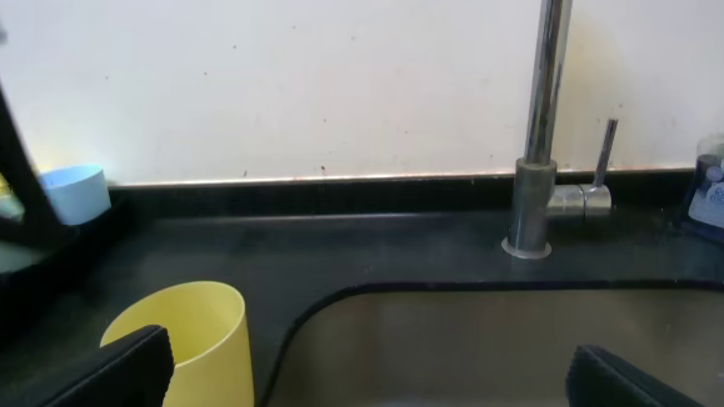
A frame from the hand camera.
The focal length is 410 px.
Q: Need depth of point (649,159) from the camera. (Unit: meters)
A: About 0.473 m from the camera.
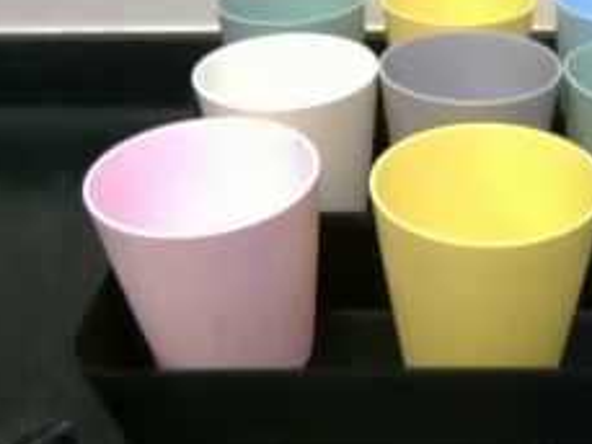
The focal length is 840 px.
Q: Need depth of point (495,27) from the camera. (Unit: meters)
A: About 0.408 m from the camera.
